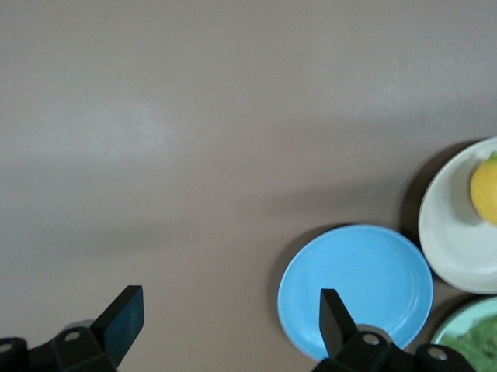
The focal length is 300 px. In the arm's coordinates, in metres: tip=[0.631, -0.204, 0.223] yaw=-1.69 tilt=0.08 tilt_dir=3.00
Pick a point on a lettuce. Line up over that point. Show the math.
Lettuce: at (481, 341)
Spot straight below the gripper: (243, 208)
Error right in the image: about 0.320 m
Error up in the image: about -0.189 m
Image right, in the arm's axes = (cos(yaw), sin(yaw)) = (cos(-1.69), sin(-1.69)) = (-0.119, -0.993)
Image up, in the arm's axes = (-sin(yaw), cos(yaw)) = (0.993, -0.119)
Move = error right * image right + error up * image up = 0.320 * (-0.119, -0.993) + (-0.189) * (0.993, -0.119) = (-0.226, -0.295) m
Target = tip + move = (0.631, -0.204) + (-0.226, -0.295) = (0.405, -0.499) m
Distance to move = sqrt((-0.226)^2 + (-0.295)^2) = 0.372 m
Lined up before the move (within 0.02 m)? 0.372 >= 0.02, so no
